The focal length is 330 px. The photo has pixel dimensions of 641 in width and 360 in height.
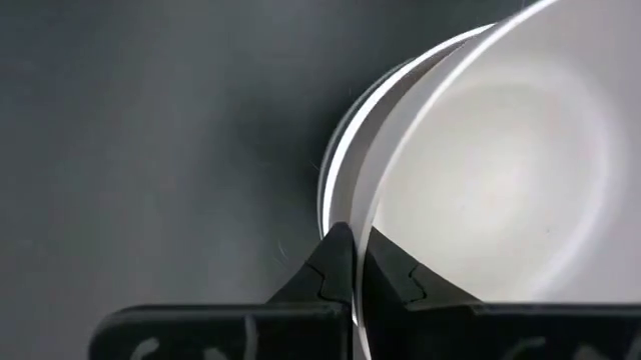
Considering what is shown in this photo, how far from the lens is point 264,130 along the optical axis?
0.215 m

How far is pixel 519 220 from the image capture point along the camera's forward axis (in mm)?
149

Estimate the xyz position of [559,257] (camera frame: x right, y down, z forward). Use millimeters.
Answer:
(114, 36, 155)

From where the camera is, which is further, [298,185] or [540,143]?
[298,185]

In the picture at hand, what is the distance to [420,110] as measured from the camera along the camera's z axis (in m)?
0.084

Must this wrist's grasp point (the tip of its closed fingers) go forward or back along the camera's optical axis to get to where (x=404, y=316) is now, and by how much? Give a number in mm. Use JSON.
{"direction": "back", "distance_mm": 52}

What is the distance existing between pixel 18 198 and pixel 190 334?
0.777ft

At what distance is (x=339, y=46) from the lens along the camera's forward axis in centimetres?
21.3

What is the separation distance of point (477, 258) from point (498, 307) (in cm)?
12.7

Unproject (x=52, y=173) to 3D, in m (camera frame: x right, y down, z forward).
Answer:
(-0.167, -0.006, 0.197)

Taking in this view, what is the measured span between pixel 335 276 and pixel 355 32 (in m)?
0.189

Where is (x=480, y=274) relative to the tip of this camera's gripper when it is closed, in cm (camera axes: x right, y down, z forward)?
(6.3, 2.4, 4.1)

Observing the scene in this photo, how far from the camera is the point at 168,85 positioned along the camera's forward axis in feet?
0.657

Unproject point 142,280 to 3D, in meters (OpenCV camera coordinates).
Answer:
(-0.123, 0.066, 0.218)

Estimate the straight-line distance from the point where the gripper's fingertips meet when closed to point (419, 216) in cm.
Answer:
4.1

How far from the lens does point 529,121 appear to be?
13.5 centimetres

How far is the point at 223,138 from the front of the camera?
0.694 feet

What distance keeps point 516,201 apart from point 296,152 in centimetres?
13.3

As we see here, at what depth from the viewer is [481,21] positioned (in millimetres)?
227

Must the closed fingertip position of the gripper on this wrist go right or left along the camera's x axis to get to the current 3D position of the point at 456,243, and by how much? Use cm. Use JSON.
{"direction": "right", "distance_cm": 5.0}

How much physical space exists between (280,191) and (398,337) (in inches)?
6.72

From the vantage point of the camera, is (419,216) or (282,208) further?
(282,208)

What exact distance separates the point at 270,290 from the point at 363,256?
170 millimetres

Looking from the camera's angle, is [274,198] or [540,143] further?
[274,198]

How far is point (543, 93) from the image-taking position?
0.426 feet
